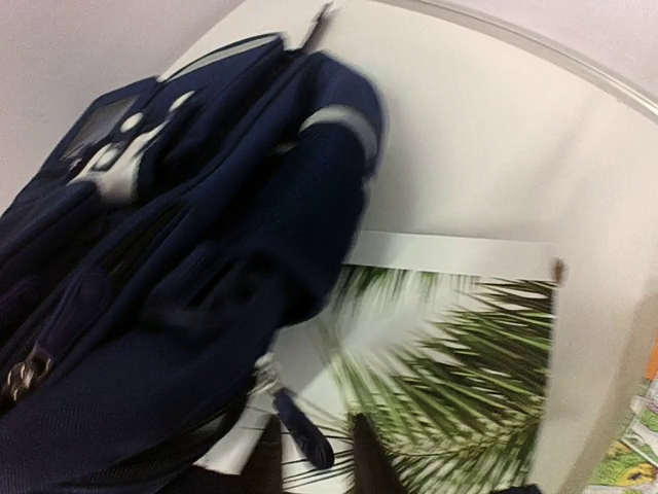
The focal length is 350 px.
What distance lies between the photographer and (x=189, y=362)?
106mm

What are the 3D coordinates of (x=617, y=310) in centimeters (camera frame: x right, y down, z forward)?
(17.0, 3.6, 15.3)

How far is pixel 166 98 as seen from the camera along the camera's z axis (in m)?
0.181

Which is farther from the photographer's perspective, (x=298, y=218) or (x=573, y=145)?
(x=573, y=145)

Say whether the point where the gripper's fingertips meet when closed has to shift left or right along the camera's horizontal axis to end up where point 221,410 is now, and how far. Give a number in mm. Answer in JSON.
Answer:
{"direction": "left", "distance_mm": 38}

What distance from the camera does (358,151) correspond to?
16.4 centimetres

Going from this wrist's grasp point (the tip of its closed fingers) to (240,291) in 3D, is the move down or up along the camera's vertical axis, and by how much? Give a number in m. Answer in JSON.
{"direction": "up", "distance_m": 0.036}

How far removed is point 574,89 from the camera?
208mm

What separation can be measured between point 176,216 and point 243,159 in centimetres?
3.9

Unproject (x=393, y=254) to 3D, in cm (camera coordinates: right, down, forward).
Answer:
(3.7, 0.4, 17.9)

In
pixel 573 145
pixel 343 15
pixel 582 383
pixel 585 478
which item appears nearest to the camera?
pixel 585 478

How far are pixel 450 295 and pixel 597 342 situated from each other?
0.320 feet

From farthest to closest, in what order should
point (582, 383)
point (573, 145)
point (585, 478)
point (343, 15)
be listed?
1. point (343, 15)
2. point (573, 145)
3. point (582, 383)
4. point (585, 478)

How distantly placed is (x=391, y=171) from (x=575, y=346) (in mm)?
162

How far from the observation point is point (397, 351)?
162 mm

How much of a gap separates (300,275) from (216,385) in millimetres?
50

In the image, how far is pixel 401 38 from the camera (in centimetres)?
28.1

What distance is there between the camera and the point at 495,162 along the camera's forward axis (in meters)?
0.212

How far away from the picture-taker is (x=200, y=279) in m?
0.120

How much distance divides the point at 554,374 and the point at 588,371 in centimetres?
2.1

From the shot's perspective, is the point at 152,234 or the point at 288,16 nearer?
the point at 152,234

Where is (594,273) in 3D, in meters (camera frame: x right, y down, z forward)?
(0.160, 0.015, 0.165)

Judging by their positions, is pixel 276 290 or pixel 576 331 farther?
pixel 576 331

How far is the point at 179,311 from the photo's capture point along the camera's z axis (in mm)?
111

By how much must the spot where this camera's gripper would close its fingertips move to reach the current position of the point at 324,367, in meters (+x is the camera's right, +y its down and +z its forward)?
(-0.001, 0.009, 0.078)

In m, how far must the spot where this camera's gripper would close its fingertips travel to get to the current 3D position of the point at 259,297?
0.050

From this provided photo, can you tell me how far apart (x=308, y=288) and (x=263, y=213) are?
3.3cm
